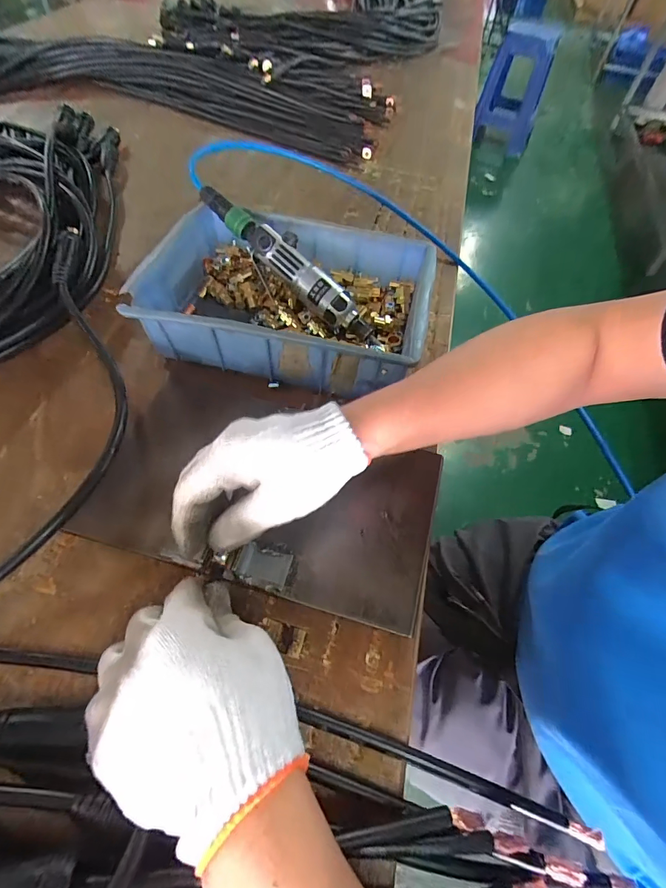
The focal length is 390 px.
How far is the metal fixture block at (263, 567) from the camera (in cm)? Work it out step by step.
Edge pixels: (237, 554), (291, 572)
Real size ≈ 4.5 cm
Apparent size = √((291 − 237)² + (572 − 554)²) = 57 px
Depth = focal length × real size ÷ apparent size = 390 × 4.5 ÷ 57 = 30.8 cm
